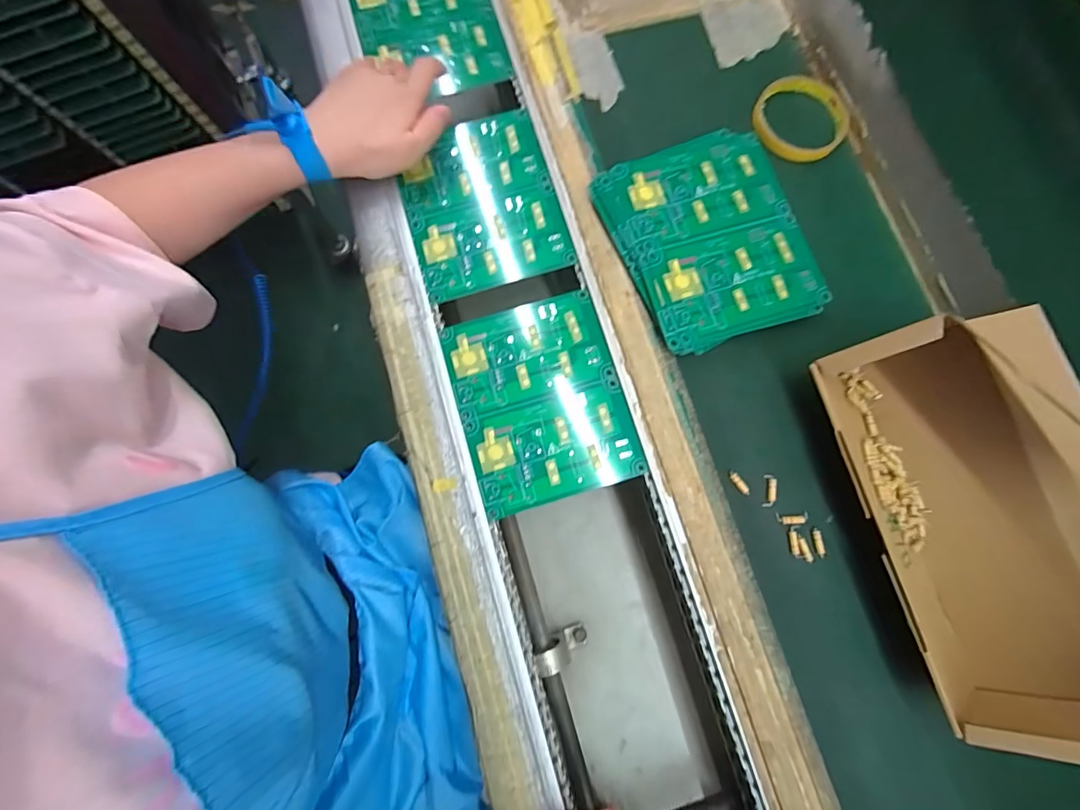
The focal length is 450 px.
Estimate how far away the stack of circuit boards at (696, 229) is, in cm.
39.1
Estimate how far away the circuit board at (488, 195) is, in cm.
42.1
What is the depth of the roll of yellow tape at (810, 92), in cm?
42.1
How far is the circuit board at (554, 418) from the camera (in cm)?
38.5
